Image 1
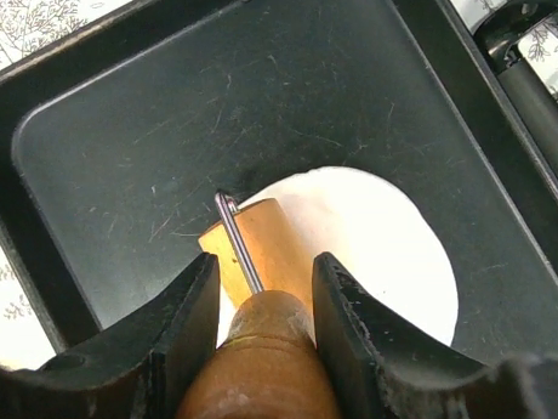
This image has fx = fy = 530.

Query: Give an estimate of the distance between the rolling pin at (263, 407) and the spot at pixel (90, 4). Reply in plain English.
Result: A string stretched from the rolling pin at (263, 407) to the spot at pixel (90, 4) would measure 25.6 centimetres.
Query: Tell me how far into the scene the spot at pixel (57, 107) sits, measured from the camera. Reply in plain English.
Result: The spot at pixel (57, 107) is at a depth of 26.5 centimetres.
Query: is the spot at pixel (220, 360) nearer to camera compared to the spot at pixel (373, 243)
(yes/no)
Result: Yes.
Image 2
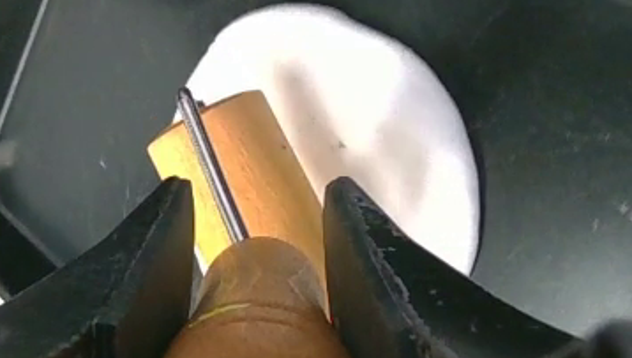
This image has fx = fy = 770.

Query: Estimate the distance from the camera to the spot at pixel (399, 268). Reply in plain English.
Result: The z-distance from the camera to the spot at pixel (399, 268) is 9.9 centimetres.
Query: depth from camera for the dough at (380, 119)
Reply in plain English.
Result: The image puts the dough at (380, 119) at a depth of 24.9 centimetres.
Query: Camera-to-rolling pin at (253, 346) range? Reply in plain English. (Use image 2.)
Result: The camera depth at the rolling pin at (253, 346) is 8.0 centimetres.
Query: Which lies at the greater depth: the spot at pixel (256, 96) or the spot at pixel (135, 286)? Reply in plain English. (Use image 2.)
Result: Ranking the spot at pixel (256, 96) and the spot at pixel (135, 286) by depth, the farther comes out as the spot at pixel (256, 96).
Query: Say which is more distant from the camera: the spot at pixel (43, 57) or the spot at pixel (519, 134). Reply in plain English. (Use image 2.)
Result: Between the spot at pixel (43, 57) and the spot at pixel (519, 134), the greater distance from the camera belongs to the spot at pixel (43, 57).
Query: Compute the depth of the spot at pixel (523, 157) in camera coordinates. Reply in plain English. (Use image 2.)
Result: The spot at pixel (523, 157) sits 24.3 centimetres from the camera.
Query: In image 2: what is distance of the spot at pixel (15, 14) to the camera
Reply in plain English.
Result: Relative to the camera, the spot at pixel (15, 14) sits at a depth of 32.6 centimetres.
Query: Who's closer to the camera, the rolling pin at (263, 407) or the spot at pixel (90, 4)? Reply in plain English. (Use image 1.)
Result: Out of the rolling pin at (263, 407) and the spot at pixel (90, 4), closest to the camera is the rolling pin at (263, 407).
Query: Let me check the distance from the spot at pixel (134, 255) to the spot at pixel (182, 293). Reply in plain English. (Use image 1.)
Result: The direct distance between the spot at pixel (134, 255) and the spot at pixel (182, 293) works out to 16.0 centimetres.
